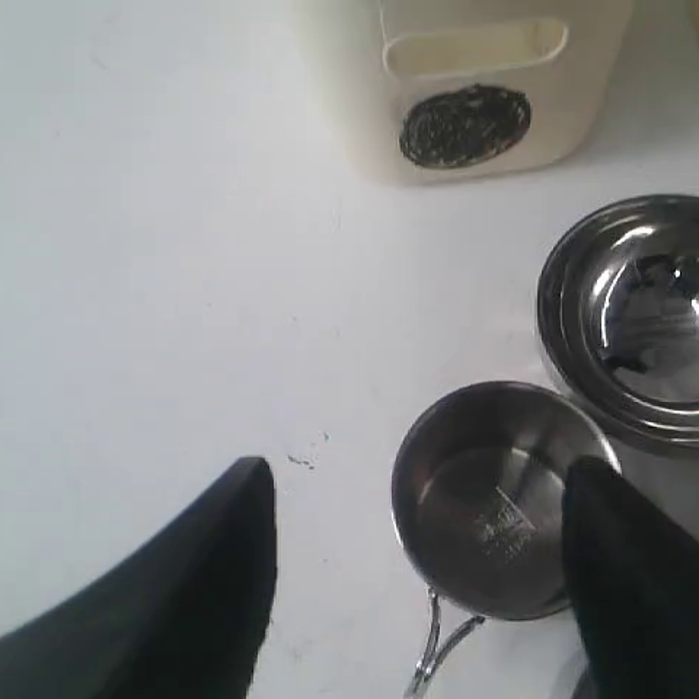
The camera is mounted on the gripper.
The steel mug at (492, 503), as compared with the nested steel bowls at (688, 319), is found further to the left in the image.
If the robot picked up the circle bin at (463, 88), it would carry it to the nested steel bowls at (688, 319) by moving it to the right in the frame.
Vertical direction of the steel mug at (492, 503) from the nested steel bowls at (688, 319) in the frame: down
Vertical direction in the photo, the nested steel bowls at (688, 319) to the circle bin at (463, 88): up.
